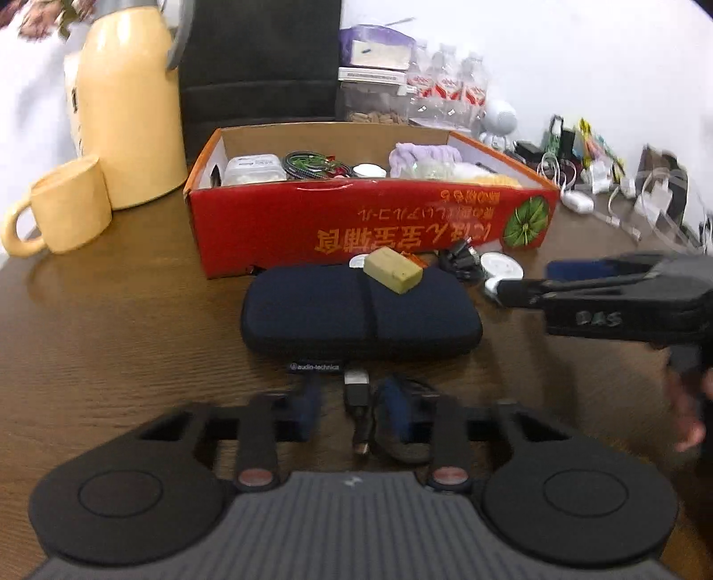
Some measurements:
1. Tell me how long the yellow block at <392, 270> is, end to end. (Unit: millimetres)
close to 34 mm
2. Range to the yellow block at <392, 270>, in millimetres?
Around 194 mm.
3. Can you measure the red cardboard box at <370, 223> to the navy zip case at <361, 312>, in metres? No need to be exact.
Best guess: 0.08 m.
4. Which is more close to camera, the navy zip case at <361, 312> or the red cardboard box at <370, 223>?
The navy zip case sits closer.
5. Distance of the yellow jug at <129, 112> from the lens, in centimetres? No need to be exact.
That's 26 cm.
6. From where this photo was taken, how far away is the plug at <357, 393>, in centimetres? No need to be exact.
It's about 16 cm away.
